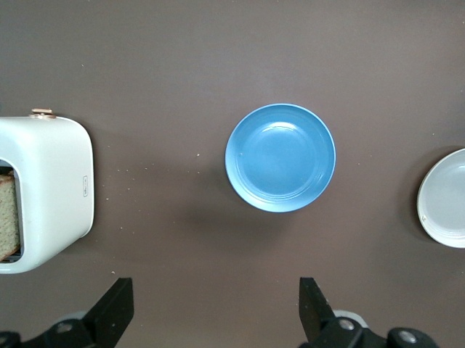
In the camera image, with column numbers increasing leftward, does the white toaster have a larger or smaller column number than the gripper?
larger
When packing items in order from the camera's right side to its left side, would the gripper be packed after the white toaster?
no
